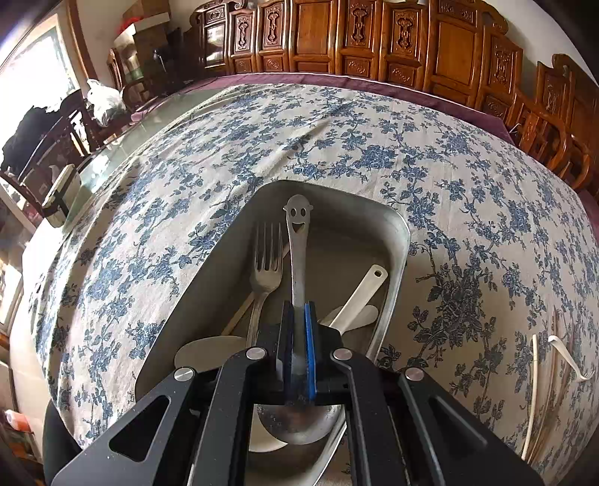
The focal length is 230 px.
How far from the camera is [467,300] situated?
0.165m

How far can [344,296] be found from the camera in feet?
0.591

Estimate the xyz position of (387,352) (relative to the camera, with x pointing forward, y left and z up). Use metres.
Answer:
(0.154, -0.068, -0.076)

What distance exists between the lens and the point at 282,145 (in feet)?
1.018

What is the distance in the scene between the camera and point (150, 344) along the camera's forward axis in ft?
0.555

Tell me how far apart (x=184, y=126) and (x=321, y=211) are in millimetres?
430

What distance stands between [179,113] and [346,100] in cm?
44.0

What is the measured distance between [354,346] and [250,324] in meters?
0.080

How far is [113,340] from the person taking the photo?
0.559 feet

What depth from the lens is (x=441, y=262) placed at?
7.47 inches

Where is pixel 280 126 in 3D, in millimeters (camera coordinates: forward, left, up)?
(348, 29, 213)

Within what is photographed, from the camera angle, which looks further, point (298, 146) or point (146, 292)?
point (298, 146)

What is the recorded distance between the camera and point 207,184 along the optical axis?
0.279 metres

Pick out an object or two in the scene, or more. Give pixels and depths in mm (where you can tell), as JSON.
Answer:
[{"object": "metal spoon", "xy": [295, 238], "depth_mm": 148}, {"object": "white spoon", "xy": [359, 294], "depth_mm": 160}, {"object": "metal tray", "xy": [397, 258]}, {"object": "metal fork", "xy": [267, 262], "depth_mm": 192}]

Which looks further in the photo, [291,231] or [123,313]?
[123,313]

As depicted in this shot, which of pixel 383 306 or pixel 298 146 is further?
pixel 298 146

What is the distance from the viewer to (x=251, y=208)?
0.177 meters

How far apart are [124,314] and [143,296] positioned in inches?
1.30
